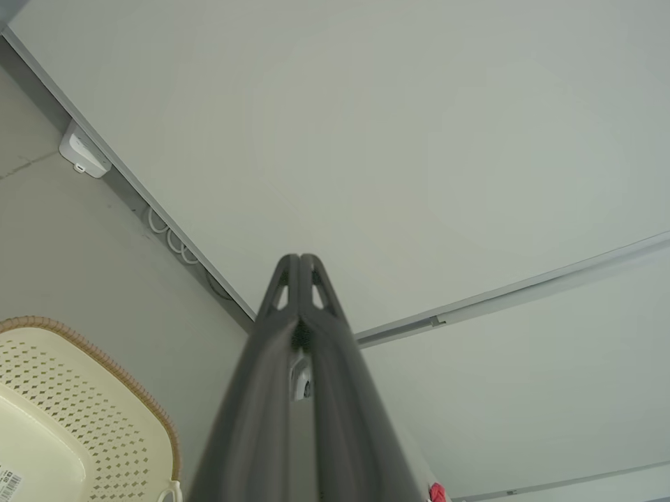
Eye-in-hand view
From the lens, the surface at (636, 288) is about 84.1 centimeters away.
From the lens, the surface at (121, 268) is about 63.6 centimeters away.
From the lens, the surface at (248, 254) is about 76.9 centimeters away.
From the lens, the surface at (77, 104) is about 56.5 centimeters away.
From the lens, the surface at (246, 51) is about 53.2 centimeters away.
